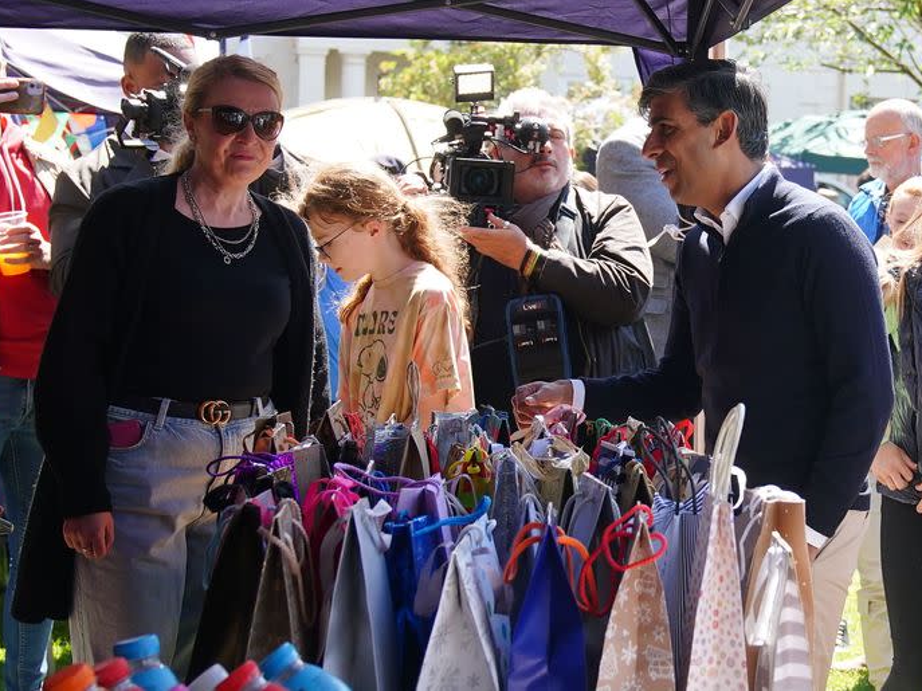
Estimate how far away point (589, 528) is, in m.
2.318
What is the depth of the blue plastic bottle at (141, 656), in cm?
152.8
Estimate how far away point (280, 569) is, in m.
2.236
